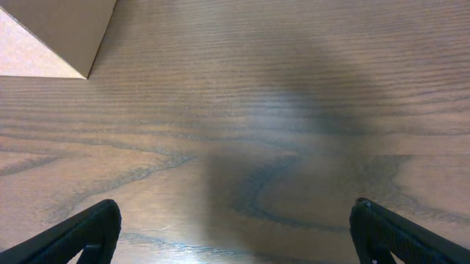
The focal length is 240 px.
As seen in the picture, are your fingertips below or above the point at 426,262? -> above
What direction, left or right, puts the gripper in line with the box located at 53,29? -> left
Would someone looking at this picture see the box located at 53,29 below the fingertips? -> no
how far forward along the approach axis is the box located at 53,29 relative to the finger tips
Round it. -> 5 inches
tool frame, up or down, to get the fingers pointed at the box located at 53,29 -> up
